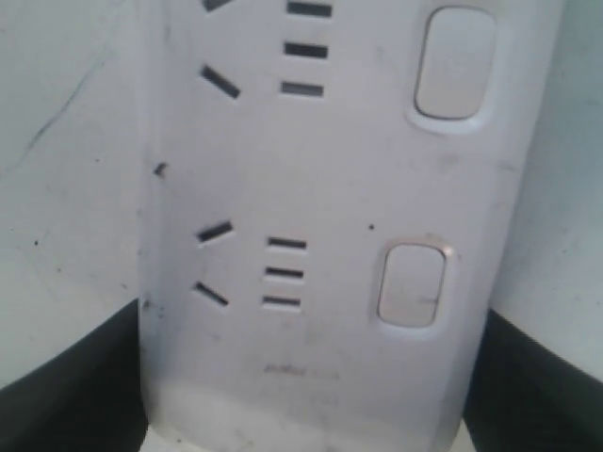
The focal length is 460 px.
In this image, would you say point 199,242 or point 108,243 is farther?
point 108,243

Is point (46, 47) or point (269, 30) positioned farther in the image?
point (46, 47)

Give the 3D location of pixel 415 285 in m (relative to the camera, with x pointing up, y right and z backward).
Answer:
(-0.013, 0.019, -0.075)

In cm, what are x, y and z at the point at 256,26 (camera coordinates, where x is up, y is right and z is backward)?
(2.6, -0.6, -6.7)

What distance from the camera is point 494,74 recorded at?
2.52 inches

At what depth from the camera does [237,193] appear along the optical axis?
2.95 inches

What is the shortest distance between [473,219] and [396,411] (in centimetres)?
3.1

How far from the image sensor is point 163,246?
0.079m

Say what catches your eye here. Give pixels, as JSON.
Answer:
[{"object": "strip", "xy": [320, 169]}]

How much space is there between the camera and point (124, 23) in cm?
10.9

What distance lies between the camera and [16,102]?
4.61 inches

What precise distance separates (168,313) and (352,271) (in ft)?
0.111

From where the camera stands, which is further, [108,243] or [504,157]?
[108,243]

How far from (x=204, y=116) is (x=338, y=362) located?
47mm

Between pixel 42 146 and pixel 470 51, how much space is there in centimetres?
10.6

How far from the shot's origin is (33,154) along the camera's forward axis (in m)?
0.121

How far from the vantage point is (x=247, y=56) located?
0.068 metres

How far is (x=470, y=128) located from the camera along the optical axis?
66 mm
